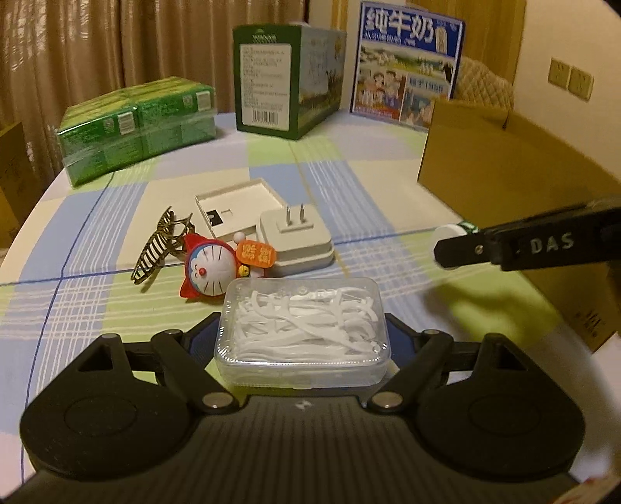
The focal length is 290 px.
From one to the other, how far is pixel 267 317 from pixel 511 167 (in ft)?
0.930

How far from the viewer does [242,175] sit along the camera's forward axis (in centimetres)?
37.7

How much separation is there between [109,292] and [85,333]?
0.047 m

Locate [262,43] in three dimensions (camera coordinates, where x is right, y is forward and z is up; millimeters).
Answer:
(-66, 377, 325)

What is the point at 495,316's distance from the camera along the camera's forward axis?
0.220 m

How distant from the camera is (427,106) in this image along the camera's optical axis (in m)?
0.542

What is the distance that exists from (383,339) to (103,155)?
0.446 meters

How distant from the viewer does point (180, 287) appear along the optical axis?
0.233 meters

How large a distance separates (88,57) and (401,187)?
150.4cm

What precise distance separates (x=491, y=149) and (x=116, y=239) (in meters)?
0.423

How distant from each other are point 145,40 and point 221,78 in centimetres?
43.8

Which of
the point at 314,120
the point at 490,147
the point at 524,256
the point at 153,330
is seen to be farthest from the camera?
the point at 314,120

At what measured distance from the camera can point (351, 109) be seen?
62.1 centimetres

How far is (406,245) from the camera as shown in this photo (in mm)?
289

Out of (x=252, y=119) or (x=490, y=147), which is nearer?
(x=490, y=147)

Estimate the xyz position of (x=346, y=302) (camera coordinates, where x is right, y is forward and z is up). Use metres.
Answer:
(0.022, 0.144, -0.028)

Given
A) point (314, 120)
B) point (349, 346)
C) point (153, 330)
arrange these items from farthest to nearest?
point (314, 120) → point (153, 330) → point (349, 346)

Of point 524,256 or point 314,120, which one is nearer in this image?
point 524,256

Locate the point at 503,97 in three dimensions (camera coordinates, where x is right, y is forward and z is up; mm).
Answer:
(617, 646, 462)

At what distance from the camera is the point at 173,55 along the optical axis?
1040mm

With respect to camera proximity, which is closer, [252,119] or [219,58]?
[252,119]

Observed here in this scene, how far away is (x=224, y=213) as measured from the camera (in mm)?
313

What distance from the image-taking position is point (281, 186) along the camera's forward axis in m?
0.360
